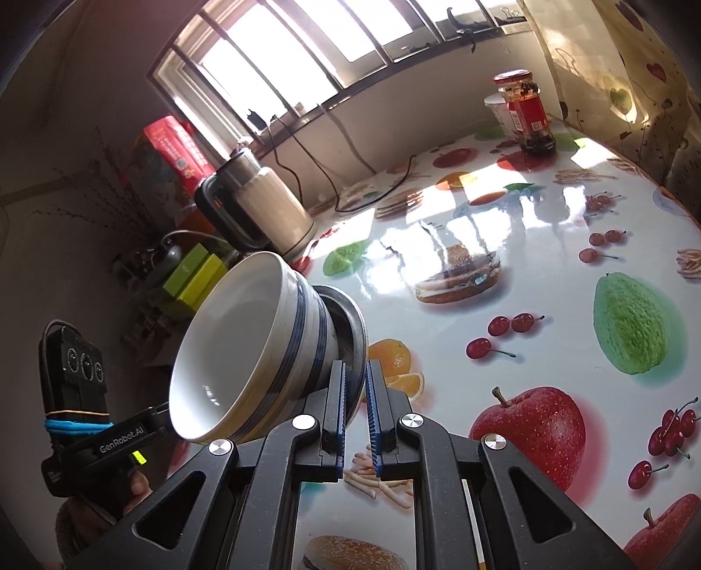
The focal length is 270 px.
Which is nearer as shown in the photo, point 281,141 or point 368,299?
point 368,299

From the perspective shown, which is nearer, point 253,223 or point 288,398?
point 288,398

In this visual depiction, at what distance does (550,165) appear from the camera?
10.54 inches

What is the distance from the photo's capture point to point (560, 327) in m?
0.156

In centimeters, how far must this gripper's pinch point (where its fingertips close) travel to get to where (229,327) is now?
9.4

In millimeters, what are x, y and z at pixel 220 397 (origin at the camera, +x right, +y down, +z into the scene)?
(-80, 62, 144)

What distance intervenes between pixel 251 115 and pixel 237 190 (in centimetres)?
35.7

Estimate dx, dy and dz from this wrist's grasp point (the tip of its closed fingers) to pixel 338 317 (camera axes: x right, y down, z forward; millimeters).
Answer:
(-8, -25, 25)

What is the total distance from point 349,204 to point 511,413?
0.507 m

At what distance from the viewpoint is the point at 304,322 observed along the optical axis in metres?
0.113

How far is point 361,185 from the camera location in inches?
23.82

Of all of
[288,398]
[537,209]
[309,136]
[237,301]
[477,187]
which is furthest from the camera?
[309,136]

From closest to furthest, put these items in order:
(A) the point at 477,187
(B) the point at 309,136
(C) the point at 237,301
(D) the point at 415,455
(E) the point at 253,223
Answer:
(D) the point at 415,455 < (C) the point at 237,301 < (A) the point at 477,187 < (E) the point at 253,223 < (B) the point at 309,136

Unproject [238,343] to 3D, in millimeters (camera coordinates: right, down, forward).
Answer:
(-74, 30, 166)

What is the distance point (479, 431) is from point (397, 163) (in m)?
0.590

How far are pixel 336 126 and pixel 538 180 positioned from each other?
1.629 feet

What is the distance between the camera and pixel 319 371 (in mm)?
115

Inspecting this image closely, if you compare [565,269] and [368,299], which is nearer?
[565,269]

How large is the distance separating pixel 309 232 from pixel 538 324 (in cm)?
46.1

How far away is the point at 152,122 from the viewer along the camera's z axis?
52.7 cm

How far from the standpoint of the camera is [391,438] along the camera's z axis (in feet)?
0.238

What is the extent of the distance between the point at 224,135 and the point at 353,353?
90.3cm

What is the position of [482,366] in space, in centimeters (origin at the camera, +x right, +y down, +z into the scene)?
(9.9, 5.2, 18.0)

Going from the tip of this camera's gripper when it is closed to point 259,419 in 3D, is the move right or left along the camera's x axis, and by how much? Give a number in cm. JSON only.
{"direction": "left", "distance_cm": 3.9}

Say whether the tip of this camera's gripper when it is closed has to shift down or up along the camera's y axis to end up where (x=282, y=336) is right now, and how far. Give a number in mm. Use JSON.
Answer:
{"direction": "up", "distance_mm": 22}

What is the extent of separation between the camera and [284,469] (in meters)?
0.057

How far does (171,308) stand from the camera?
621 mm
